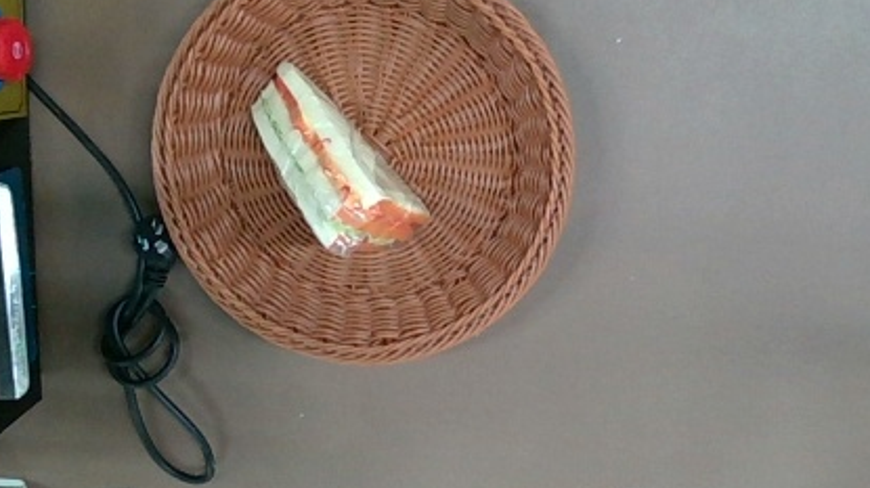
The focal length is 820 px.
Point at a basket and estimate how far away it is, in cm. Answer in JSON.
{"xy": [407, 40], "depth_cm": 58.0}
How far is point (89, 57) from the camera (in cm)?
60.3
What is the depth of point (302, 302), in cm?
61.4
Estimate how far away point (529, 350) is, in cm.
64.8
